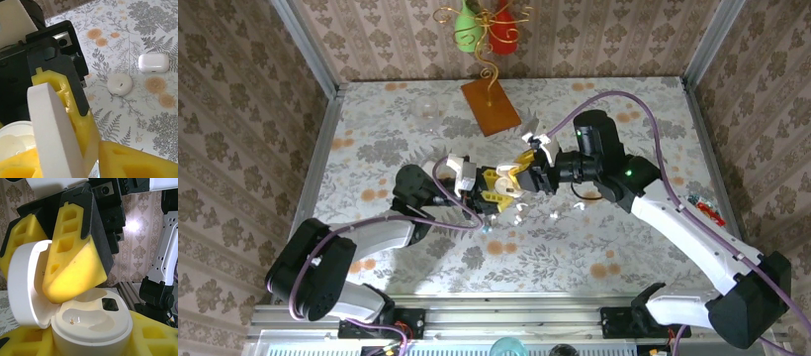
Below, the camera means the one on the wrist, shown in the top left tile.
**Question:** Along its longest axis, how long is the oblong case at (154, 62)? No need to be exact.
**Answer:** 0.06 m

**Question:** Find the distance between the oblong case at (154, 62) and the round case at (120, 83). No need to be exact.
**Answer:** 0.08 m

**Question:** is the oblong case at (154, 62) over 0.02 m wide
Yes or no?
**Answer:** yes

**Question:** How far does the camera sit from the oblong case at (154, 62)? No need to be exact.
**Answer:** 0.44 m

